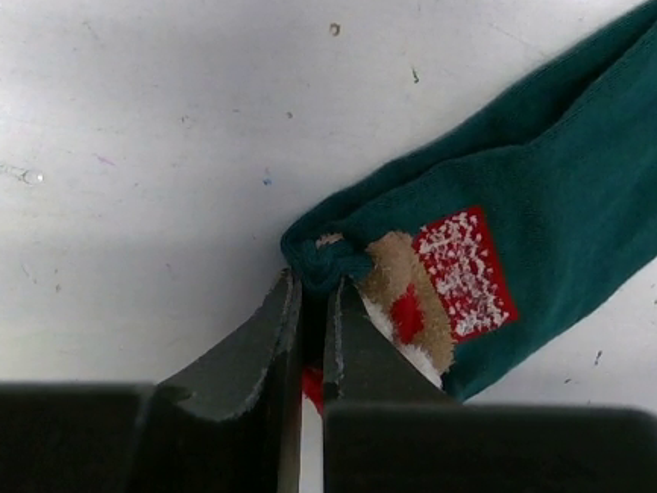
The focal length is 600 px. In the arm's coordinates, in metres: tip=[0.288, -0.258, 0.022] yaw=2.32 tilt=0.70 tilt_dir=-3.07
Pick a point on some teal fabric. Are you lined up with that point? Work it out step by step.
Teal fabric: pixel (592, 164)
Spot straight below the gripper: (301, 265)
Offset right in the picture: about 0.088 m
Offset up in the picture: about 0.022 m
Picture right, in the arm's axes = (cos(yaw), sin(yaw)) = (cos(2.32), sin(2.32)) = (-0.681, 0.732)
Picture up, in the arm's axes = (-sin(yaw), cos(yaw)) = (-0.732, -0.681)
Move = offset right * picture right + offset up * picture up = 0.088 * (-0.681, 0.732) + 0.022 * (-0.732, -0.681) = (-0.076, 0.049) m
New position = tip + move = (0.288, -0.258) + (-0.076, 0.049) = (0.212, -0.209) m
Distance to move = sqrt((-0.076)^2 + 0.049^2) = 0.090 m
Lined up (within 0.02 m)? 0.090 >= 0.02, so no
